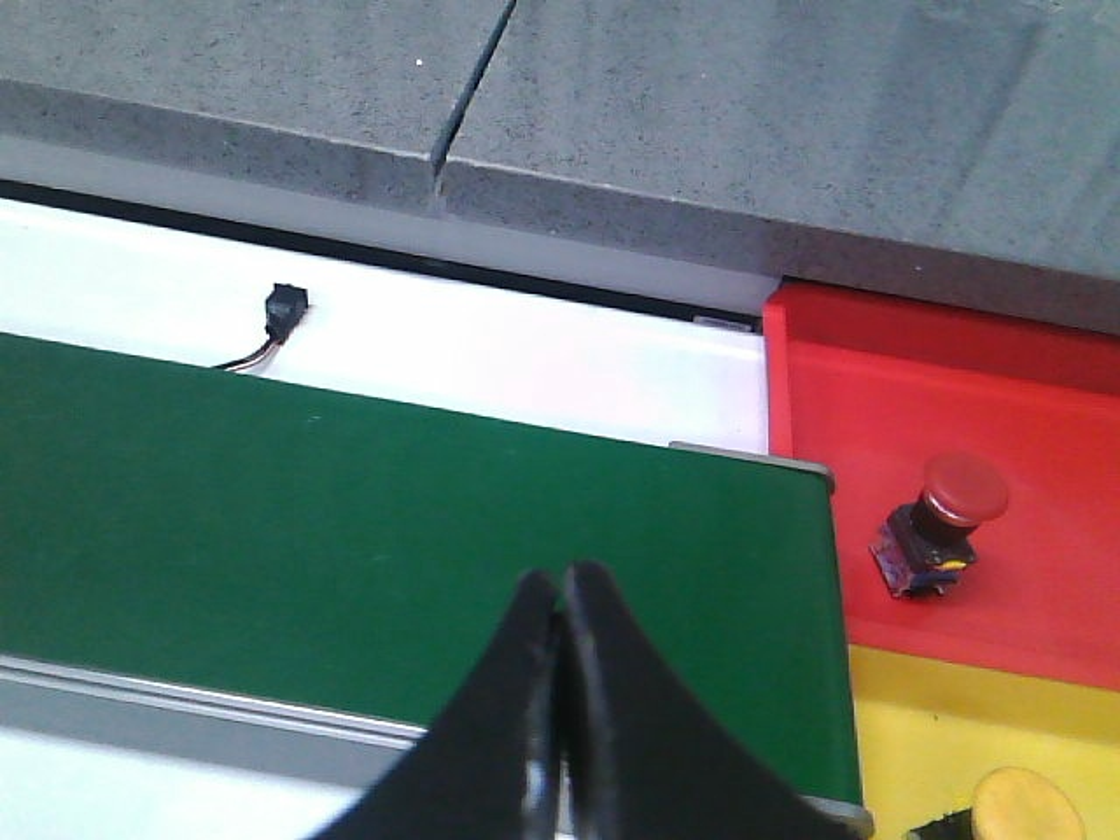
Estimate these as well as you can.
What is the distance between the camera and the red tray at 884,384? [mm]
553

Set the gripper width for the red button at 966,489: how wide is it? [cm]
3.7

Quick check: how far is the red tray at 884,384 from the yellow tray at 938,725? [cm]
22.6

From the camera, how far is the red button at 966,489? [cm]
39.6

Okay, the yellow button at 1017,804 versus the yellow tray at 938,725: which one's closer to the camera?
yellow button

